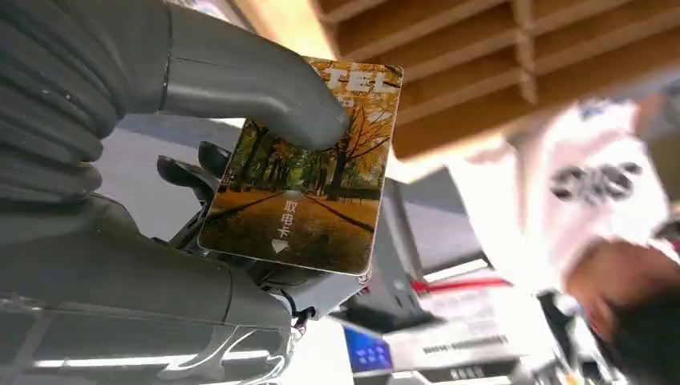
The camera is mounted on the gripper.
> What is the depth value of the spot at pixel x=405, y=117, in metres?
about 0.242 meters
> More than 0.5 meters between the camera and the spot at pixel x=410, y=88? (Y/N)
N
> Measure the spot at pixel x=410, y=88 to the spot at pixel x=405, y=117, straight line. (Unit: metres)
about 0.020 meters
